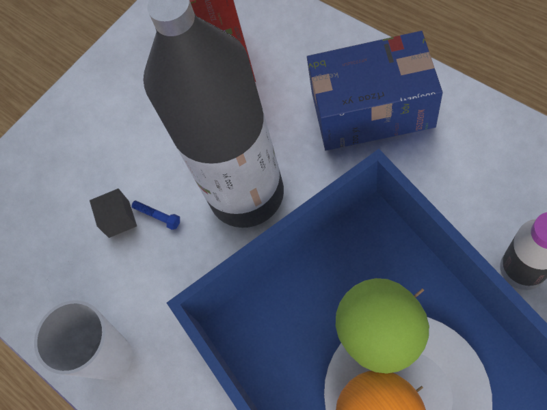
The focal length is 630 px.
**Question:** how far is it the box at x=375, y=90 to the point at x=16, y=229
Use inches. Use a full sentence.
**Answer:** The segment joining the box at x=375, y=90 and the point at x=16, y=229 has a length of 17.5 in.

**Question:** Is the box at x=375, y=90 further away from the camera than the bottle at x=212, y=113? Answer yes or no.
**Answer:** yes

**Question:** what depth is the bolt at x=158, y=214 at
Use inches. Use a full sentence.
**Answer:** The z-distance from the camera to the bolt at x=158, y=214 is 27.9 in.

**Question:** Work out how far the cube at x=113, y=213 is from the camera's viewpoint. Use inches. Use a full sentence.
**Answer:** The camera is separated from the cube at x=113, y=213 by 27.2 in.

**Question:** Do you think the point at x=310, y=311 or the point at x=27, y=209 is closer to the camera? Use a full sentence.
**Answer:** Of the point at x=310, y=311 and the point at x=27, y=209, the lower depth value goes to the point at x=310, y=311.

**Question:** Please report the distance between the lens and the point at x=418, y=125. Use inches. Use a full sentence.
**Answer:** The point at x=418, y=125 lies at roughly 27.9 in from the camera.

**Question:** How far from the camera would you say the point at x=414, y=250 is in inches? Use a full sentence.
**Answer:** Seen from the camera, the point at x=414, y=250 lies at a depth of 26.1 in.

